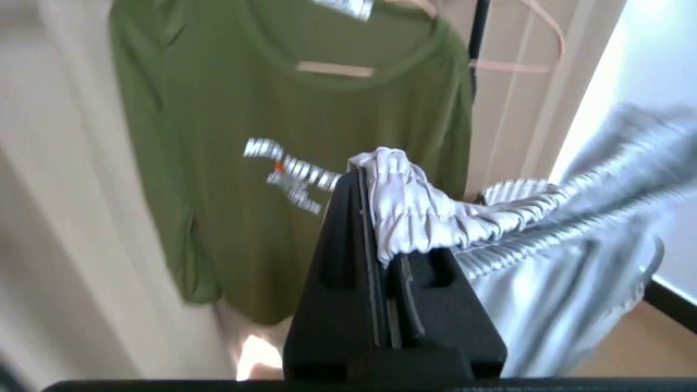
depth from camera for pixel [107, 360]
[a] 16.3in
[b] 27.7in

b

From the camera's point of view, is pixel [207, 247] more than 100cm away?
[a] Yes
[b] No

b

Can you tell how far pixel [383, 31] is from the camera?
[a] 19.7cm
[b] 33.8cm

b

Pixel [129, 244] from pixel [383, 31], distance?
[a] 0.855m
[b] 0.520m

b

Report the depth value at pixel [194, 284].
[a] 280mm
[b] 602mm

b

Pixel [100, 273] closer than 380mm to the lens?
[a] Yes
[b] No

b

